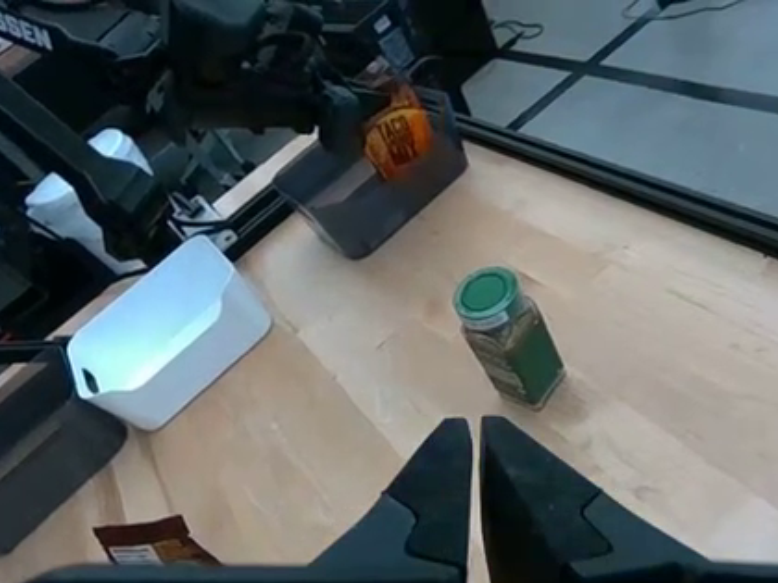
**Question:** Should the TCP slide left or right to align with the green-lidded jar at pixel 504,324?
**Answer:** Right.

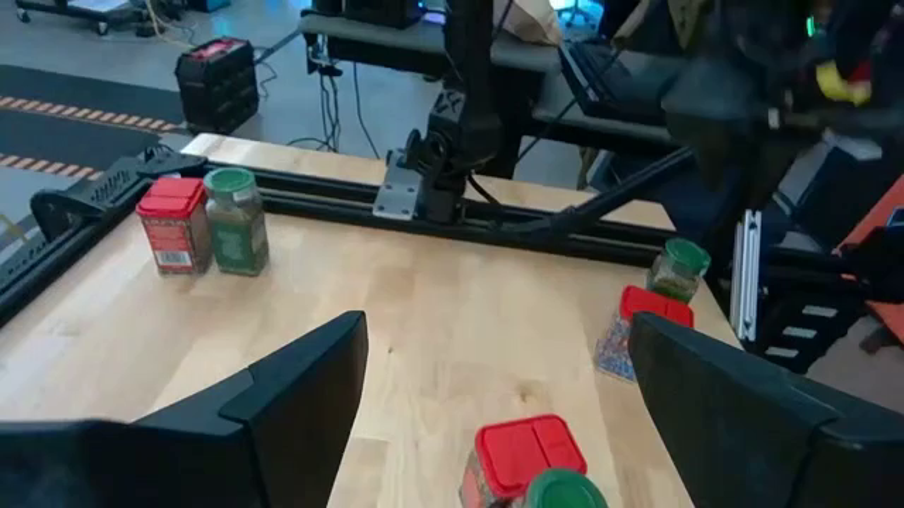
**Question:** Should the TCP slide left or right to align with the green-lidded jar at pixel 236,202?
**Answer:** Left.

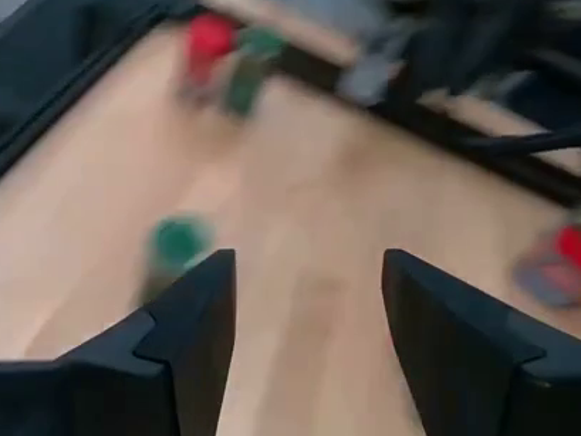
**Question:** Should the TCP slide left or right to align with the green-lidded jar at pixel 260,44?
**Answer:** Left.

